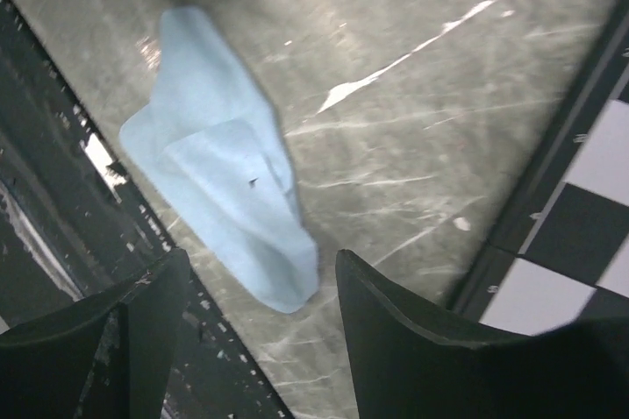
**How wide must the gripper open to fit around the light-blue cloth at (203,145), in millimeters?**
Roughly 69 millimeters

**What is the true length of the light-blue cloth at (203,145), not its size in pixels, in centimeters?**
Roughly 13.6 centimeters

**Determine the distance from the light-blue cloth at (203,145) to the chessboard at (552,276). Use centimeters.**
Roughly 17.0 centimeters

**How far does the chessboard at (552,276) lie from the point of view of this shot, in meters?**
Roughly 0.168 meters

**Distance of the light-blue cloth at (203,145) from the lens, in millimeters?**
Roughly 184 millimeters

